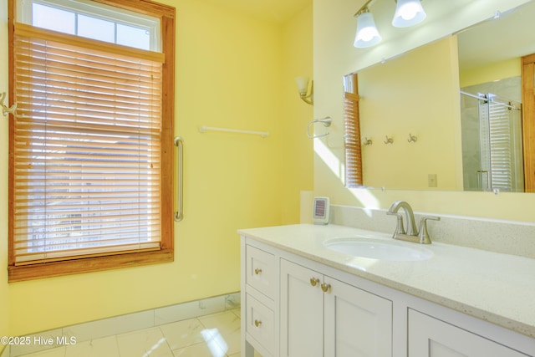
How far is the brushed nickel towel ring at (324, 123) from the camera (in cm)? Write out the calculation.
Opposite edges: (306, 126), (330, 126)
True span ≈ 15.4 cm
Apparent span = 330 − 306 = 24 px
Focal length ≈ 290 px
Distance = focal length × true span ÷ apparent span = 290 × 15.4 ÷ 24 = 186.1 cm
